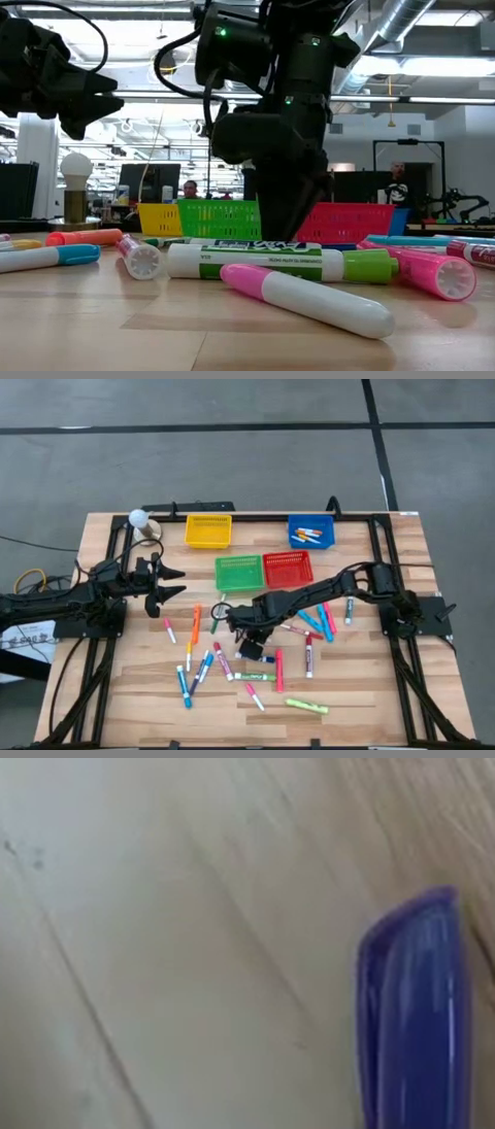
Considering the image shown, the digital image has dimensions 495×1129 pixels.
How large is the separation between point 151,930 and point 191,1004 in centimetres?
1.1

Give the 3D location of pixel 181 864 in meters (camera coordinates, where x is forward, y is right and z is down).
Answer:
(0.105, -0.008, -0.010)

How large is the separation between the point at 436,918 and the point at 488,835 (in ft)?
0.042

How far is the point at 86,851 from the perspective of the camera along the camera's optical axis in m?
0.107

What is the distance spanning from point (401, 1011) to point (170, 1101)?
0.035m

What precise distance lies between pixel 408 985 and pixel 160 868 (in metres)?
0.036

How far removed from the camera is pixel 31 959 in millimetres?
110

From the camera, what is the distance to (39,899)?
10.9cm

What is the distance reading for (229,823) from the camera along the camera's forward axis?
103 mm

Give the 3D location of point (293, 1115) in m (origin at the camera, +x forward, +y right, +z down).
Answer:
(0.105, 0.007, 0.024)

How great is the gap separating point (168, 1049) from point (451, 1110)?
0.040 meters

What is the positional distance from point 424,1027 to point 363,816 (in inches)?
1.11

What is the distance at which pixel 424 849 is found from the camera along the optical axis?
98 millimetres

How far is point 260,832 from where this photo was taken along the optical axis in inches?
4.02

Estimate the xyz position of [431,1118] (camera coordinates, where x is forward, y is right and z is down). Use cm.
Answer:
(9.6, 2.4, 2.3)

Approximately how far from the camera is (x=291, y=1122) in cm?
10.5

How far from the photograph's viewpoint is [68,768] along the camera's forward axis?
0.107 metres

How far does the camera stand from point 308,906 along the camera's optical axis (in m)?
0.102
